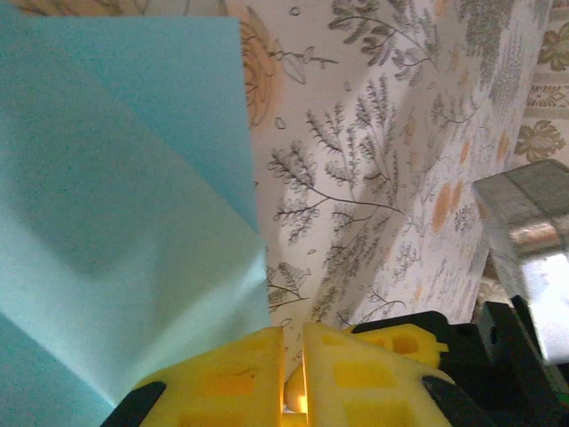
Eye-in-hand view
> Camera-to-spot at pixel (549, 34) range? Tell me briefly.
Maybe 525 millimeters.
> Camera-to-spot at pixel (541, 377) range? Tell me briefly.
Maybe 105 millimeters.
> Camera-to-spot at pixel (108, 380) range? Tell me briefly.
Maybe 69 millimeters.
